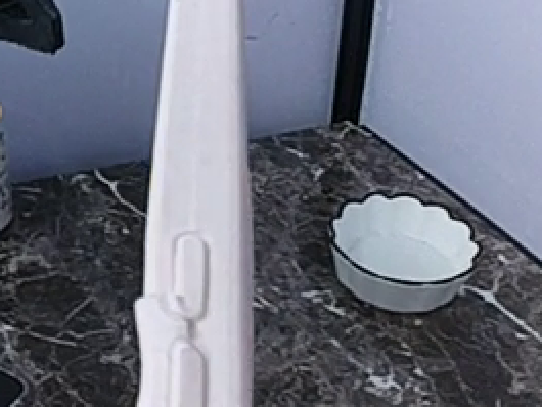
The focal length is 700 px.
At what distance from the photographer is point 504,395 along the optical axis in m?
0.527

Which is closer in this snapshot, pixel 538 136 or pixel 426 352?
pixel 426 352

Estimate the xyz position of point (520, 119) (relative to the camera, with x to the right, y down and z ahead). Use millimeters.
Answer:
(265, -85, 708)

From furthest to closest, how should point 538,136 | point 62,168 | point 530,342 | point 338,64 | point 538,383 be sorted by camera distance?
point 338,64
point 62,168
point 538,136
point 530,342
point 538,383

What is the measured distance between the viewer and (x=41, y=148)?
77.1 centimetres

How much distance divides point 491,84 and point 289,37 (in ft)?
0.891

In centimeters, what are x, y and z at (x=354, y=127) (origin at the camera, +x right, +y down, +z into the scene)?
(11.0, -9.8, 90.7)

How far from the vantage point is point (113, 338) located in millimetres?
545

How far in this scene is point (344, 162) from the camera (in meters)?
0.824

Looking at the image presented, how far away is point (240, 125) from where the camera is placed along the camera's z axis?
91mm

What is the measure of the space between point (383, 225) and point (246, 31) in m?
0.318

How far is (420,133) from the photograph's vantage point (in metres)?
0.858

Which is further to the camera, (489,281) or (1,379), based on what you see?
(489,281)

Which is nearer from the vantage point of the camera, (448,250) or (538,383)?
(538,383)

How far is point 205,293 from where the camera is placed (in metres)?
0.073

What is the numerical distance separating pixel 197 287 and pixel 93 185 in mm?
685

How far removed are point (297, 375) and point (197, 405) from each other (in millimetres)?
482

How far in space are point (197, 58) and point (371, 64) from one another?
2.782 feet

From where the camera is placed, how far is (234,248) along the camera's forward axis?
0.077 meters

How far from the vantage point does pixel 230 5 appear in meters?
0.108

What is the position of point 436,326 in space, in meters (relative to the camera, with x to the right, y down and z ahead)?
(0.144, 0.106, 0.593)

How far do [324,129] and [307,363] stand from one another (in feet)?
1.357

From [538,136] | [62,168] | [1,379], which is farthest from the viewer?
[62,168]
